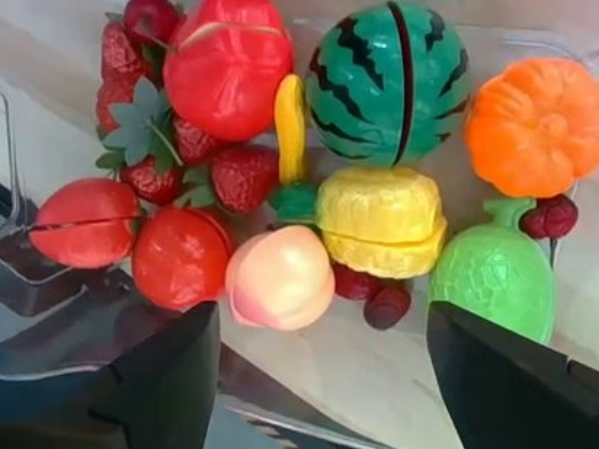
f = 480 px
To place the small strawberry at <550, 220> at the small watermelon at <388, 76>, the robot would have to move it horizontally to the left in the image.
From the camera's view, relative to the small watermelon, the yellow banana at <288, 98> is on the left.
In this shot, the vertical image direction of the small strawberry at <550, 220> with respect to the small watermelon is down.
